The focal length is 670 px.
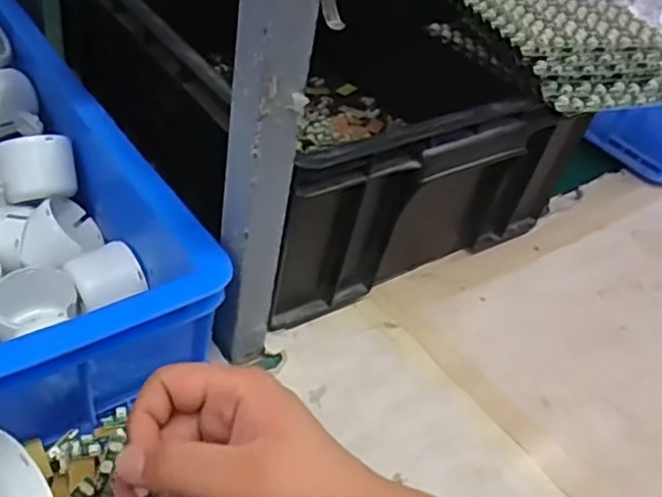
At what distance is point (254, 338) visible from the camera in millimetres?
499

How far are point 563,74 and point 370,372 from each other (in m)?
0.274

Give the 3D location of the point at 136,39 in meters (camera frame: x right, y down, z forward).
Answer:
(-0.168, -0.181, 0.566)

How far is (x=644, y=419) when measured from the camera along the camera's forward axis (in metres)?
0.551

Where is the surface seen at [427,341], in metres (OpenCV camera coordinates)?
(0.078, 0.076, 0.558)

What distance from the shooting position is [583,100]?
0.540 meters

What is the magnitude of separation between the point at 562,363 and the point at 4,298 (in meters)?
0.447

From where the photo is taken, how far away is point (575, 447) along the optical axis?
50.6 cm

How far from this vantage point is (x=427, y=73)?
81.6 cm

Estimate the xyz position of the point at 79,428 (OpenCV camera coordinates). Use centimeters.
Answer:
(-16.4, 11.7, 42.2)

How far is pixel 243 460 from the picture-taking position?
0.295m

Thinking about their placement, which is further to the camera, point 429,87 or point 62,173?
point 429,87

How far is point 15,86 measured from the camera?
0.563 metres

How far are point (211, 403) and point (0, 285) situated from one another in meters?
0.237

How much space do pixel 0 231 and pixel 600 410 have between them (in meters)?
0.486

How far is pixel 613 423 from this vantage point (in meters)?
0.539

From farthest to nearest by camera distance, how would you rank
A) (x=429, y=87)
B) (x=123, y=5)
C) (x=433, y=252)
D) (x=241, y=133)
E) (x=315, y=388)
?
(x=429, y=87)
(x=433, y=252)
(x=123, y=5)
(x=315, y=388)
(x=241, y=133)

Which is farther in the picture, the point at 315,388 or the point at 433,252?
the point at 433,252

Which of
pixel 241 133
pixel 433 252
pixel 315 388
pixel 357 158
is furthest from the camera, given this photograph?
pixel 433 252

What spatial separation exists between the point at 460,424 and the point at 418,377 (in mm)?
49

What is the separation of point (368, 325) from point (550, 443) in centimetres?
16.1

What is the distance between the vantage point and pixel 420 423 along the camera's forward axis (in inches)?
19.49

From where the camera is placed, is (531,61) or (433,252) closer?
(531,61)
